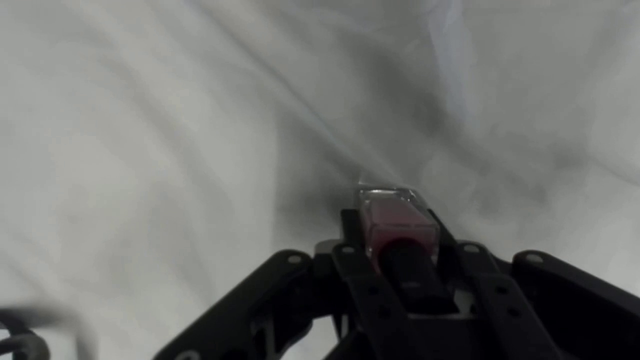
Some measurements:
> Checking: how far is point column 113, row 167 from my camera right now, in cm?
Approx. 17.1 centimeters.
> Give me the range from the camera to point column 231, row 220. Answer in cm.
Approx. 17.9 centimeters.
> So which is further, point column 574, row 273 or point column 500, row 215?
Point column 500, row 215.
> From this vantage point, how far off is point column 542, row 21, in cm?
Approx. 15.3 centimeters.
